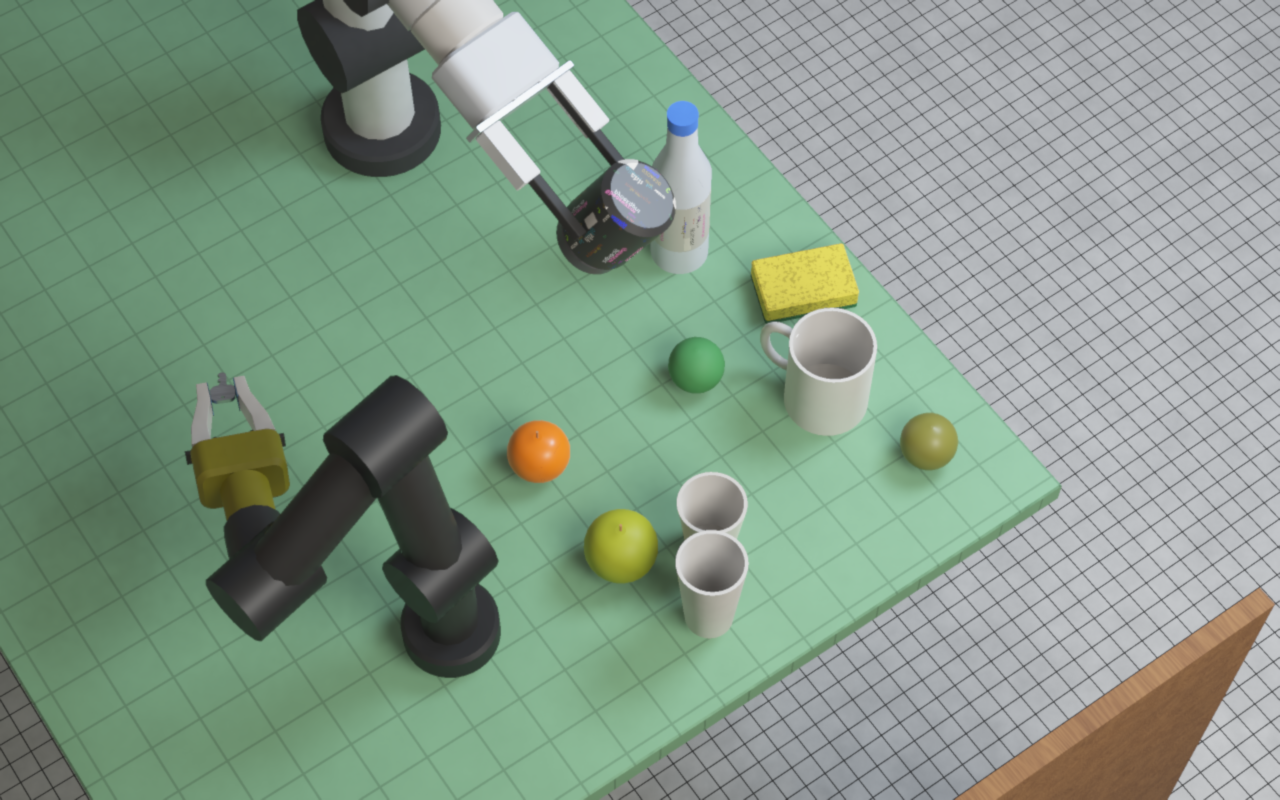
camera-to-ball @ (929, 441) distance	2.21 m
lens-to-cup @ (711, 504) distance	2.19 m
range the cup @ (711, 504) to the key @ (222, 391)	0.48 m
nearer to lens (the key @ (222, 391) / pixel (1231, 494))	The key @ (222, 391)
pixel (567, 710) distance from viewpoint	2.13 m
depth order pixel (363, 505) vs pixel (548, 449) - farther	Pixel (548, 449)
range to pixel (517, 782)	2.09 m
